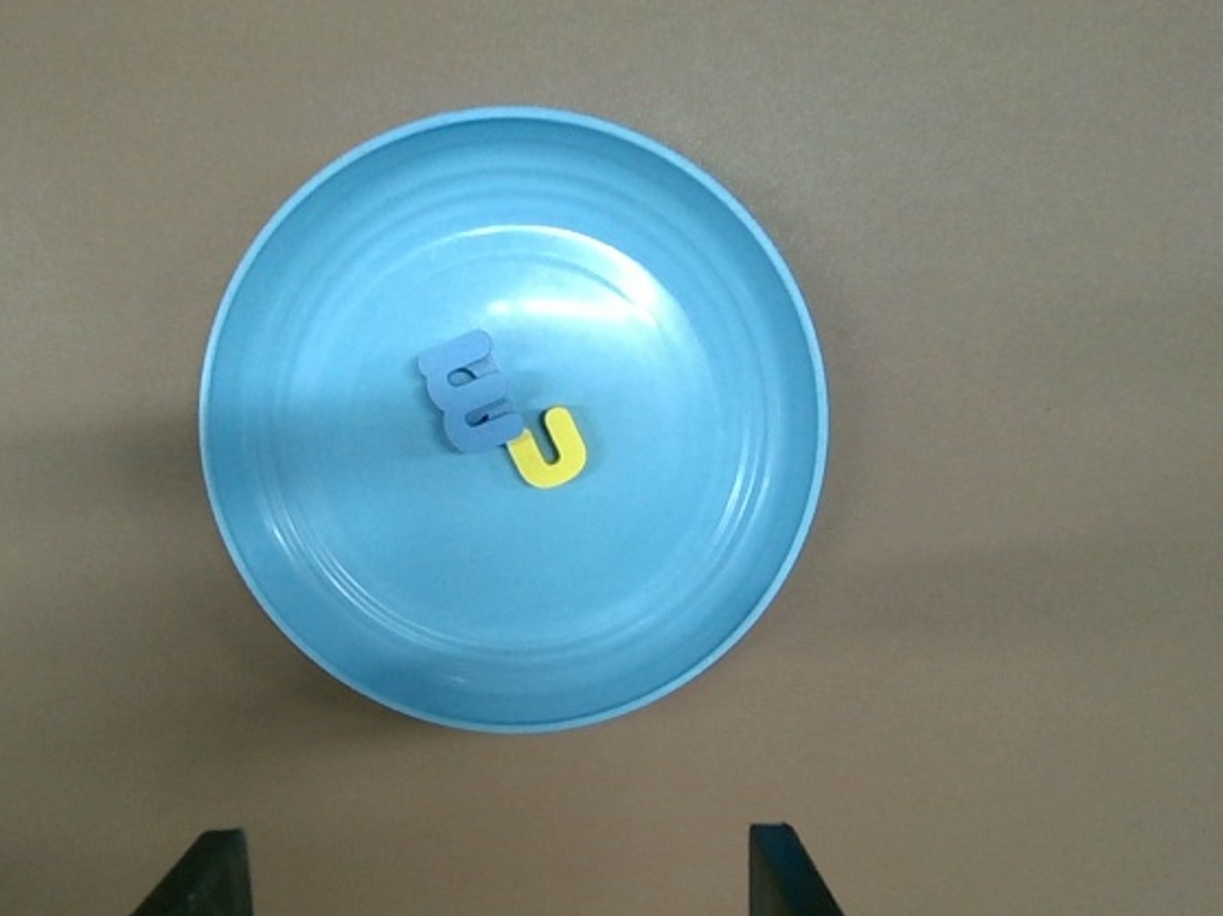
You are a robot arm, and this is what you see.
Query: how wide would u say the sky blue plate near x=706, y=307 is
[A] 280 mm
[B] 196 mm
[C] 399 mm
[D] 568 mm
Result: B
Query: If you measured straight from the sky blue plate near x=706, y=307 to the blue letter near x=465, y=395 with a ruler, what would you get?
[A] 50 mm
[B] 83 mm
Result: B
